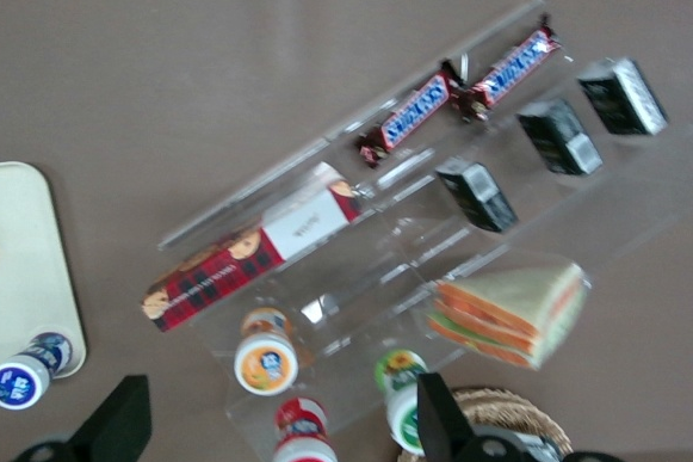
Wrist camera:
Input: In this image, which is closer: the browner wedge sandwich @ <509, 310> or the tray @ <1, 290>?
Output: the browner wedge sandwich
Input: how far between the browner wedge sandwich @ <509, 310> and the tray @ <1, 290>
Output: 560 mm
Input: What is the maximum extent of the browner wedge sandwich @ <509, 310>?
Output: 130 mm
